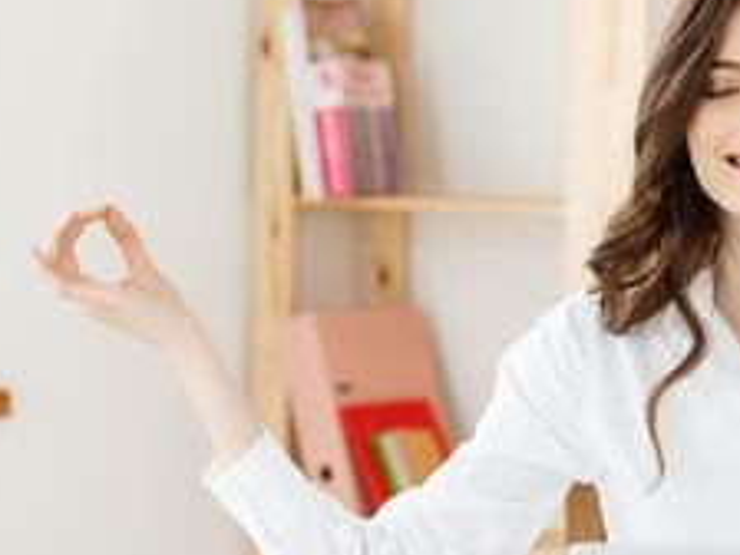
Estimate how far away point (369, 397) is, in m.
4.95
